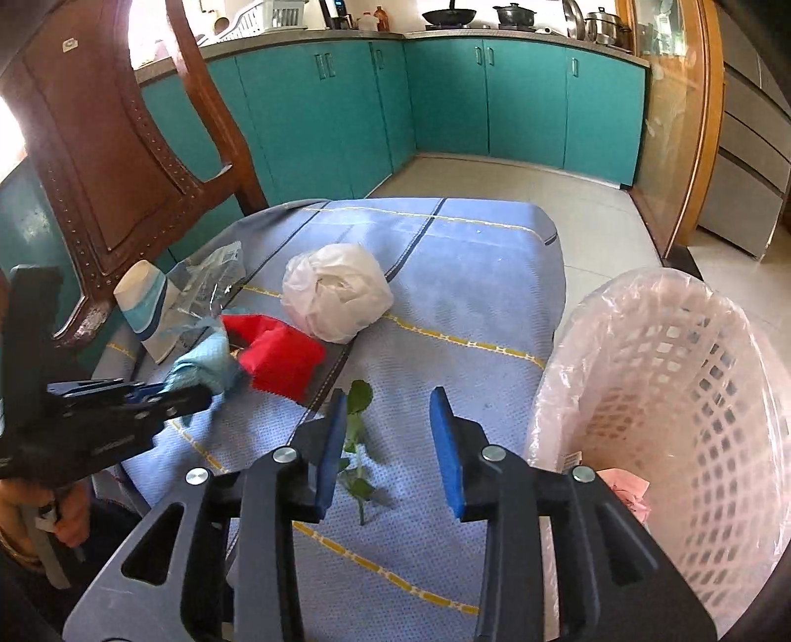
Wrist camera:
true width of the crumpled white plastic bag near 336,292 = 0.07 meters
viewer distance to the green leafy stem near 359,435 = 0.17 meters
